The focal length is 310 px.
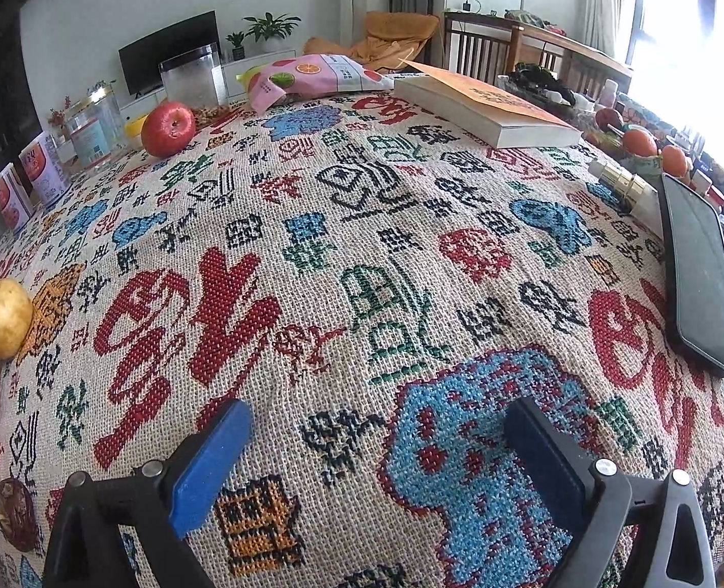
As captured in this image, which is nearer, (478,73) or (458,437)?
(458,437)

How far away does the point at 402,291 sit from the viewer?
14.4 cm

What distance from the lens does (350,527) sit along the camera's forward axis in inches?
3.30

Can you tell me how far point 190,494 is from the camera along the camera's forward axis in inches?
2.36

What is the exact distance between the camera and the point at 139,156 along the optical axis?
1.059ft

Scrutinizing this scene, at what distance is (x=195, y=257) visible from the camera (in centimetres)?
17.3

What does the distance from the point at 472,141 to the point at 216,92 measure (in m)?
0.337

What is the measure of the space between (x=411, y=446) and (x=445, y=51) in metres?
2.445

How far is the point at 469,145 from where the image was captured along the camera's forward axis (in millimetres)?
253

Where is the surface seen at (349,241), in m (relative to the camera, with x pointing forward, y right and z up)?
(0.173, -0.007, 0.029)

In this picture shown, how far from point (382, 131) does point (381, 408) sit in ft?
0.828

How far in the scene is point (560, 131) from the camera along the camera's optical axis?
0.259 metres

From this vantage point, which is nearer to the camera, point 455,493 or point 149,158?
point 455,493

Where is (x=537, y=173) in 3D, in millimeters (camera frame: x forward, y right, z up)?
(225, 149, 106)

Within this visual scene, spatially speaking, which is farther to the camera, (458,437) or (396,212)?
(396,212)

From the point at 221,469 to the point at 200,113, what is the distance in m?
0.438

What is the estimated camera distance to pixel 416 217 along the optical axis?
182 millimetres

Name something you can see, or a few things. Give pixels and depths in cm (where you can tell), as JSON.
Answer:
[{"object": "book", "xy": [489, 108], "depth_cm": 25.4}, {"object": "snack bag", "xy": [316, 75], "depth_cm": 33.6}, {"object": "red apple", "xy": [169, 128], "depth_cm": 26.2}, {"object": "yellow apple", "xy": [3, 317]}, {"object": "phone", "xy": [697, 273]}]
